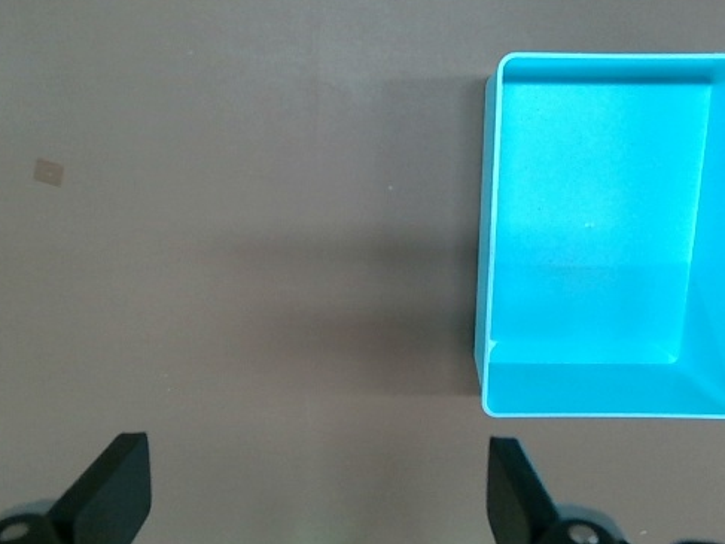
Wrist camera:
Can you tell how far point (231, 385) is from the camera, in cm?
63.7 centimeters
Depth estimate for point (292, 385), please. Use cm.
63.5 centimeters
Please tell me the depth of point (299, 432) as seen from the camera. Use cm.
64.9 centimeters
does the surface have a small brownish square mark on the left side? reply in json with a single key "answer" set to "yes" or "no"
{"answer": "yes"}
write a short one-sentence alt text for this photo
an empty bright blue bin sits on a plain grey-brown surface, with two black gripper fingers at the bottom edge.
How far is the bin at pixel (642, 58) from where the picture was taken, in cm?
45.4 centimeters
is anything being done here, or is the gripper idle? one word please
idle
